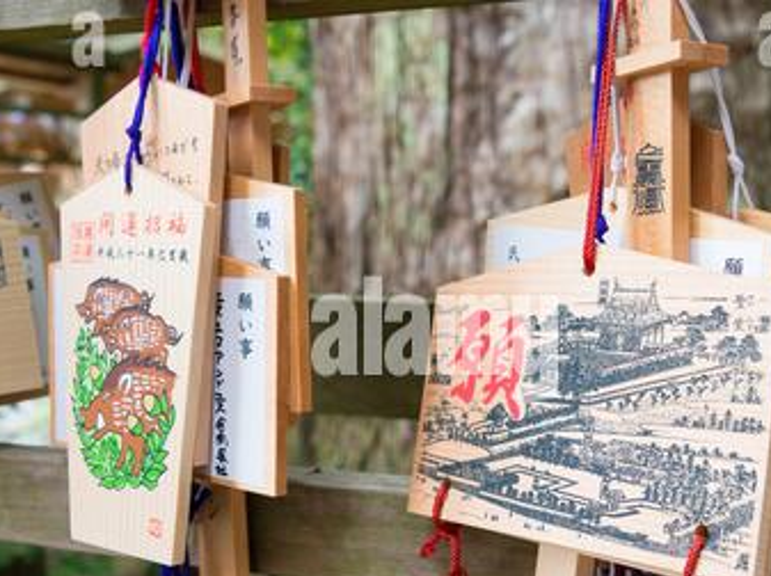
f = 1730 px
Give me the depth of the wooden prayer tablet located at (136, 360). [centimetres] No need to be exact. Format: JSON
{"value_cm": 68}
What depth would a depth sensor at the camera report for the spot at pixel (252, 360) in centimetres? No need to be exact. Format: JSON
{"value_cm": 66}
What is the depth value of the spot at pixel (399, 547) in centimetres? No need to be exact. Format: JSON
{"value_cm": 73}
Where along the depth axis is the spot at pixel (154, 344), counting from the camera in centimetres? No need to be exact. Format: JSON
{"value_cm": 68}
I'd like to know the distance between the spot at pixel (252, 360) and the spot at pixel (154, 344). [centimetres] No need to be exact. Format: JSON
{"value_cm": 4}
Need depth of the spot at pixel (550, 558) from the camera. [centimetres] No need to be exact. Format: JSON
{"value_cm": 66}
